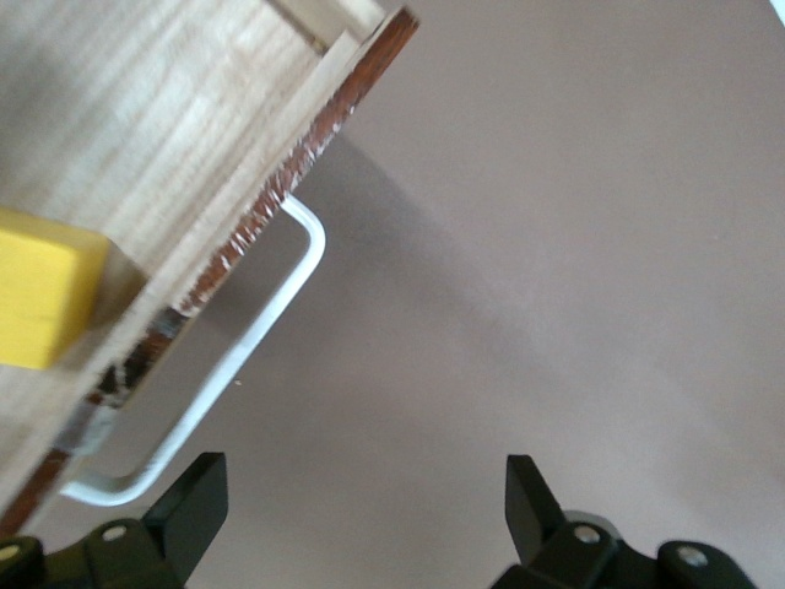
- Determine if the end effector, advanced 3 cm along its pointing direction, would still be short of the handle at x=216, y=387. Return a boolean.
- true
- Need to align with the handle at x=216, y=387: what's my horizontal and vertical correction?
- left 7.5 cm, up 1.6 cm
